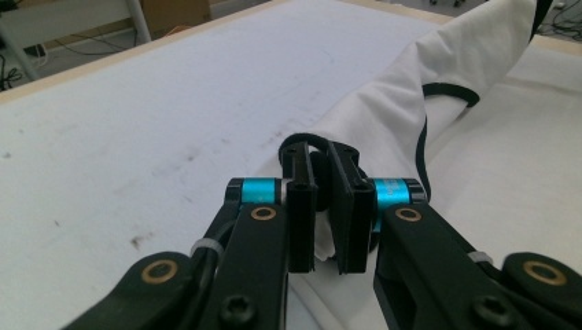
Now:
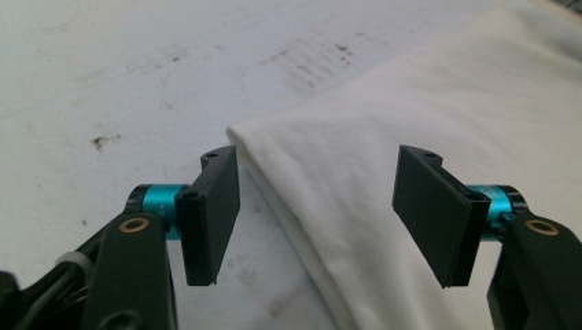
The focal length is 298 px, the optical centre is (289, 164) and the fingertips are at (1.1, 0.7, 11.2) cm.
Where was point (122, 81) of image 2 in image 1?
[150, 186]
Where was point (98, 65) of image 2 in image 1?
[130, 176]
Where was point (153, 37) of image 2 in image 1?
[170, 144]
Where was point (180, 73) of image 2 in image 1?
[195, 170]
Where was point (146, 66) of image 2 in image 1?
[167, 170]
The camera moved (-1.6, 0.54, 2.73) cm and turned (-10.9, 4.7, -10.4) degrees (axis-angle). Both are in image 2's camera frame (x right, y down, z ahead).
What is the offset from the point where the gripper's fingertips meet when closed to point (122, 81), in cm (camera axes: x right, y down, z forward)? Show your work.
Same point in image 1: (150, 186)
Lens distortion: small
With the camera's turn undone = (150, 186) rotated by (10.9, -4.7, 10.4) degrees = (121, 100)
Disparity in y = 100 − 81 = 19 px
Pixels from centre = 100 − 164 = -64 px
Depth = (focal length × move down − pixels from centre × move ahead) / disparity = (298 × 0.54 − (-64) × 2.73) / 19 = (160.92 − (-174.72)) / 19 = 335.64 / 19 = 17.7 cm
Right of the camera = (x − centre x) × depth / focal length = (122 − 289) × 17.7 / 298 = -9.9 cm
Down from the camera = (y − centre y) × depth / focal length = (81 − 164) × 17.7 / 298 = -4.9 cm
From the fingertips = (right, down, depth) − fingertips = (-9.9, -4.9, 17.7) − (1.1, 0.7, 11.2) = (-11.0, -5.6, 6.5) cm
Would the fingertips close on that exact spot? no
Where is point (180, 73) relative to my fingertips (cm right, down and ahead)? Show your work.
Same point in image 1: (195, 170)
Lens distortion: small
With the camera's turn undone = (195, 170) rotated by (10.9, -4.7, 10.4) degrees = (171, 92)
Disparity in y = 92 − 73 = 19 px
Pixels from centre = 92 − 164 = -72 px
Depth = (focal length × move down − pixels from centre × move ahead) / disparity = (298 × 0.54 − (-72) × 2.73) / 19 = (160.92 − (-196.56)) / 19 = 357.48 / 19 = 18.8 cm
Right of the camera = (x − centre x) × depth / focal length = (180 − 289) × 18.8 / 298 = -6.9 cm
Down from the camera = (y − centre y) × depth / focal length = (73 − 164) × 18.8 / 298 = -5.7 cm
From the fingertips = (right, down, depth) − fingertips = (-6.9, -5.7, 18.8) − (1.1, 0.7, 11.2) = (-8.0, -6.4, 7.6) cm
Would the fingertips close on that exact spot? no
